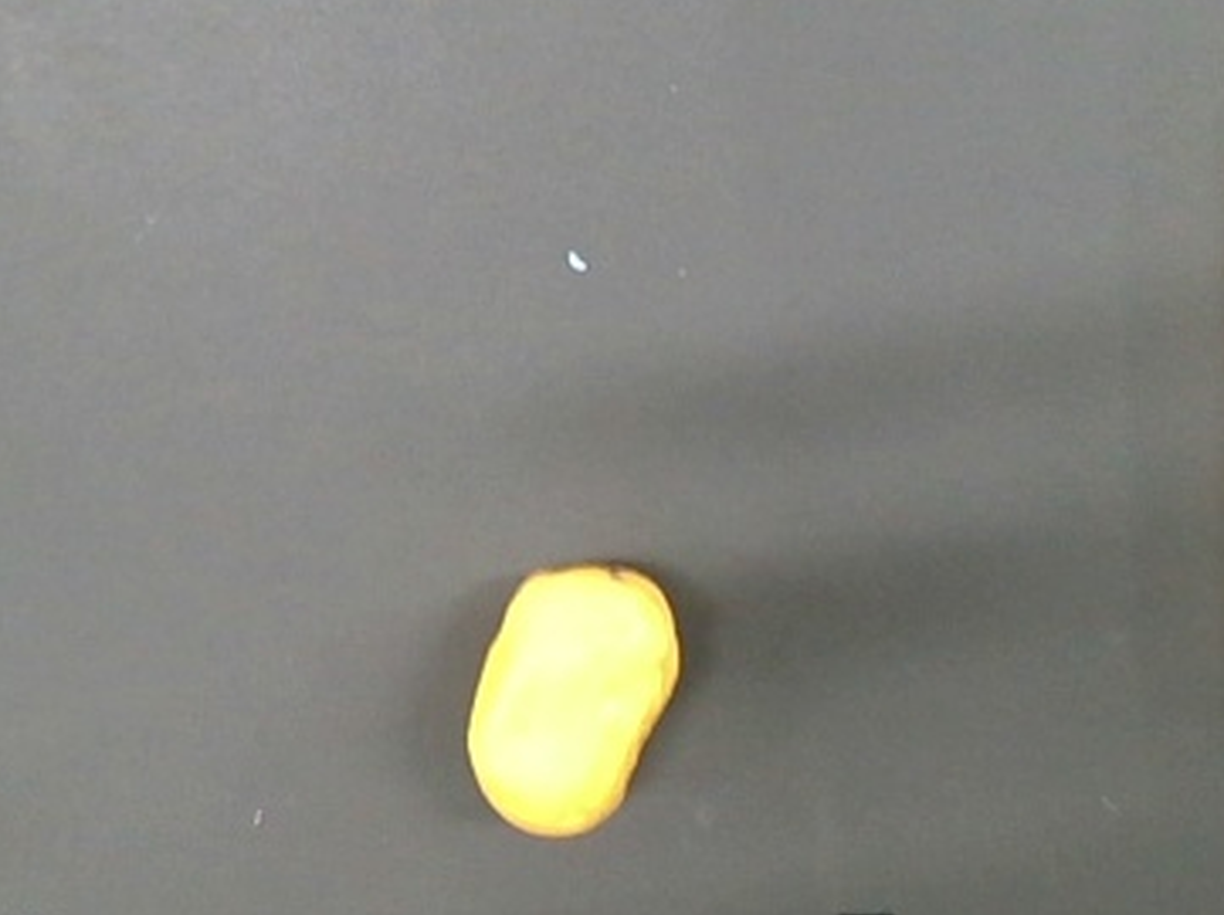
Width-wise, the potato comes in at 6 centimetres.
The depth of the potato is 42 centimetres.
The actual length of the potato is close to 9 centimetres.
